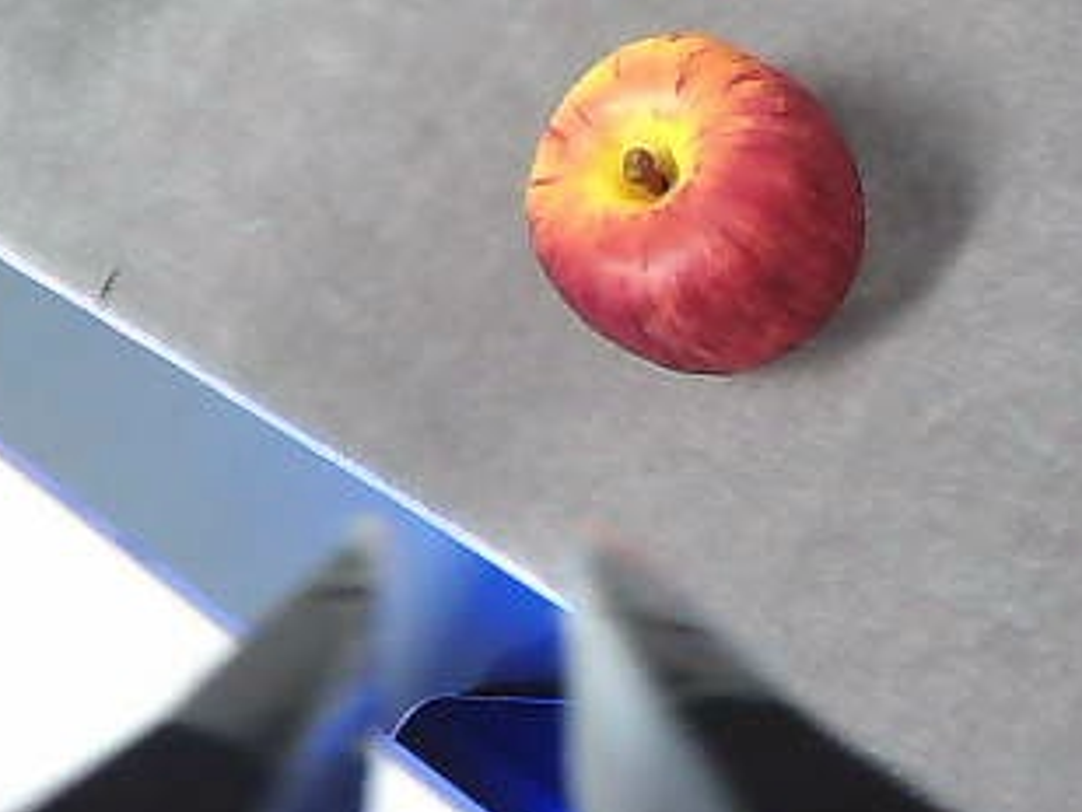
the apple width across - 0.071 meters
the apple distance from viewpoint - 0.320 meters
